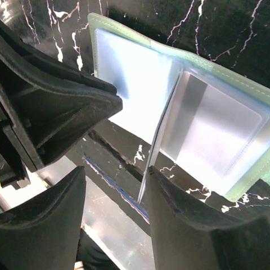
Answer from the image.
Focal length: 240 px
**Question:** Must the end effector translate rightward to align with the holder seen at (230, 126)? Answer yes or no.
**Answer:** yes

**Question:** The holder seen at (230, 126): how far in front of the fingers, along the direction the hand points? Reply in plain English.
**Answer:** 2.2 cm forward.

